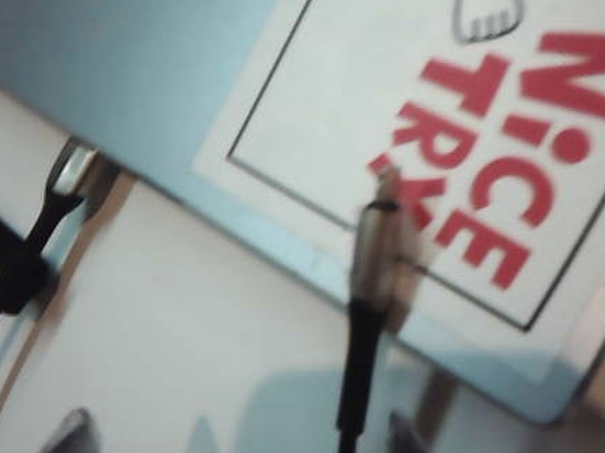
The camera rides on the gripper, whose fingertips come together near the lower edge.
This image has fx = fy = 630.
Does pointing the jaws straight at the paper-like white sticker @ (496, 88) require an upward or a downward shift in the gripper camera image?
A) down
B) up
B
How far is the paper-like white sticker @ (496, 88) in front of your fingers, counting only the direction they point?
A) 5.2 cm
B) 3.4 cm
A
Please report the left/right offset of the paper-like white sticker @ (496, 88) from the gripper.
A) left 4.7 cm
B) right 4.7 cm
B
